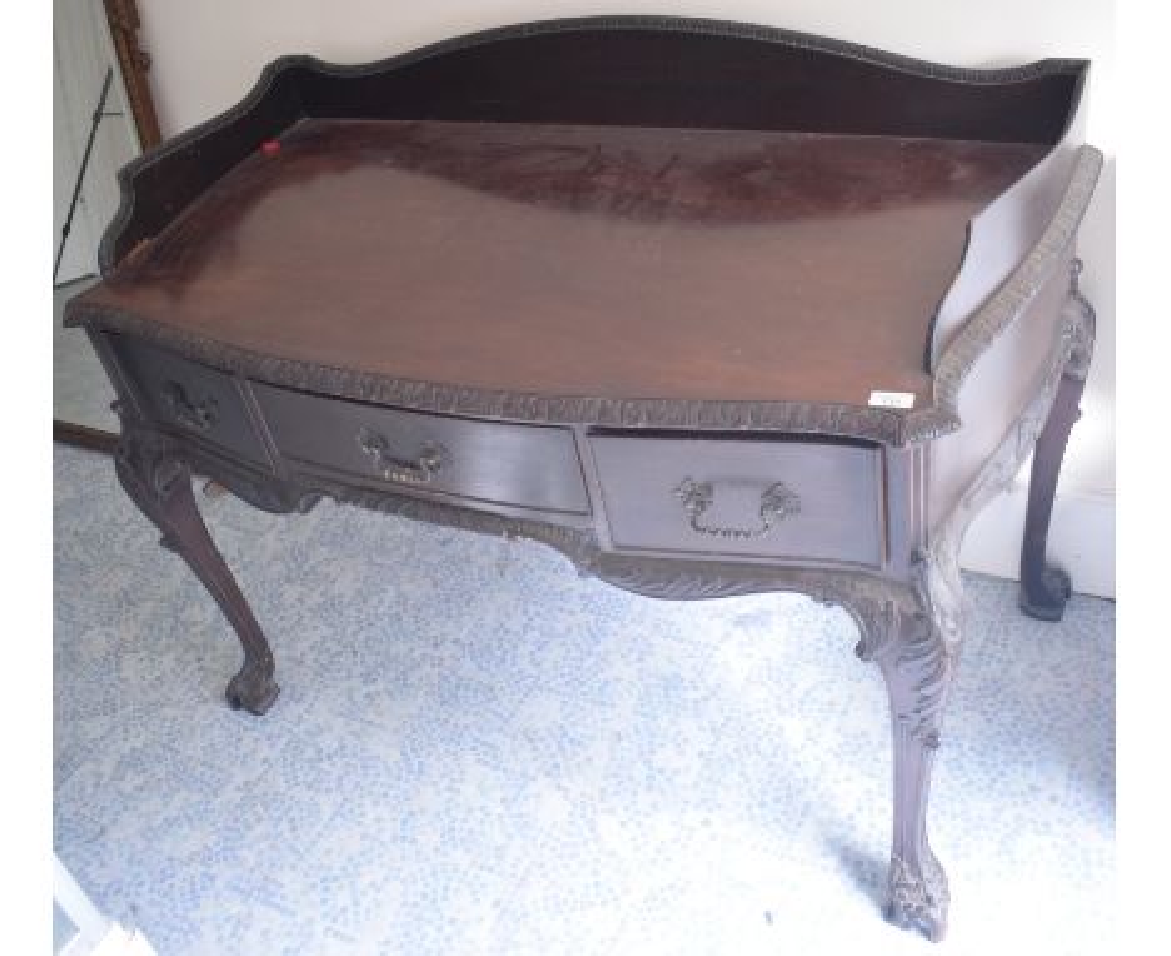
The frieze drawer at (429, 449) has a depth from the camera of 194 cm.
